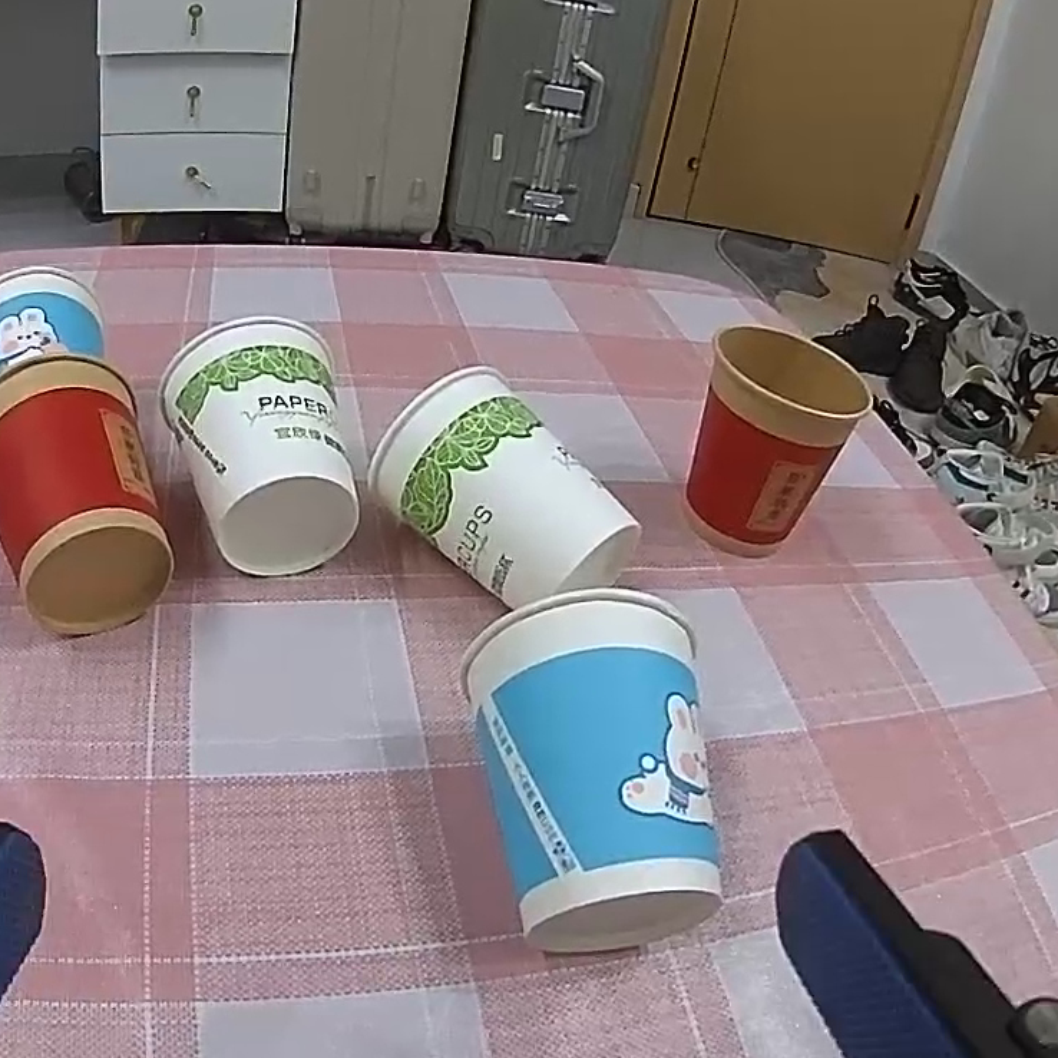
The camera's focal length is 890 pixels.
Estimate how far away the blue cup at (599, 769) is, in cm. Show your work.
Real span ≈ 5.9 cm
Edges: (489, 784), (705, 756)
Apparent span = sqrt((705 - 489)^2 + (784 - 756)^2) = 218 px
Depth = focal length * real span / apparent span = 890 * 5.9 / 218 = 24.1 cm
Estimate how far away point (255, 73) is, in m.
1.370
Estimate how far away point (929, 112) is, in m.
2.017
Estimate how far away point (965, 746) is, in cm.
31.1
